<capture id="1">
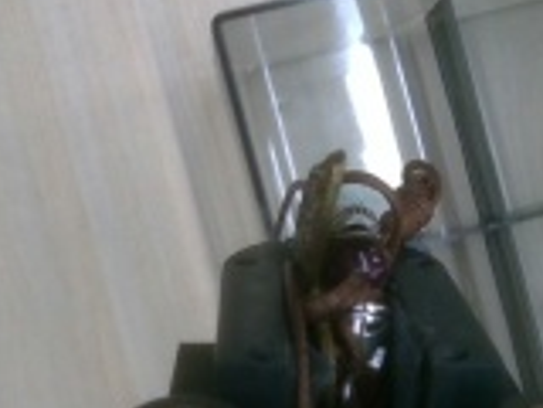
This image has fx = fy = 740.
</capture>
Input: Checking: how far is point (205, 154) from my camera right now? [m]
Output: 0.211 meters
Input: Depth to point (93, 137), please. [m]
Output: 0.208 meters
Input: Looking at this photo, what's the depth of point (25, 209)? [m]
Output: 0.206 meters
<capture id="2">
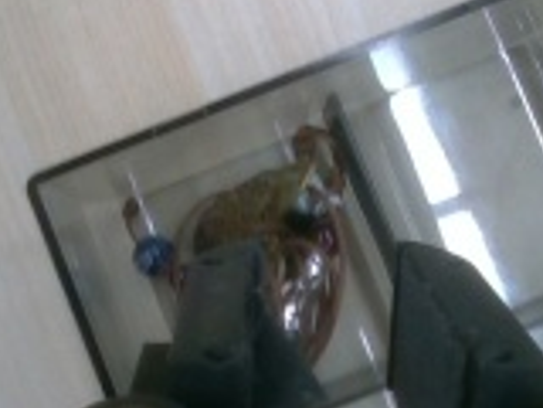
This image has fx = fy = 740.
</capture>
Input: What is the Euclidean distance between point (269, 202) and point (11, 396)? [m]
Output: 0.081 meters
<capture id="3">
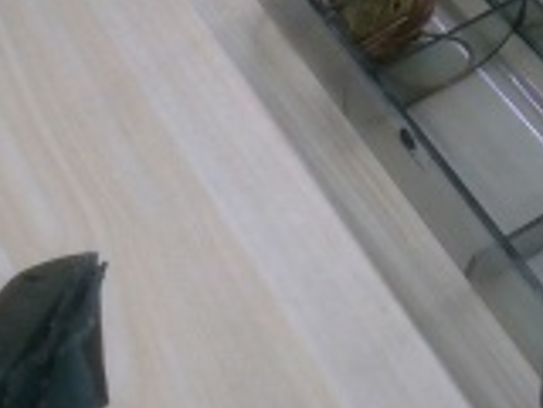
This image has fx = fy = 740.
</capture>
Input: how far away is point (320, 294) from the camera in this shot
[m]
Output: 0.203 meters
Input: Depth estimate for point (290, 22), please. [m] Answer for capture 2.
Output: 0.184 meters
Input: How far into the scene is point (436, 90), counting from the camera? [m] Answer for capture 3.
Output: 0.226 meters
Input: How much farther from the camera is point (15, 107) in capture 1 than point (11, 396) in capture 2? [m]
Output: 0.032 meters
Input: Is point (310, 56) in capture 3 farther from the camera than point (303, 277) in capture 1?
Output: yes
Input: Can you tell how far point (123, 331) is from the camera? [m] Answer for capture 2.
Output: 0.176 meters
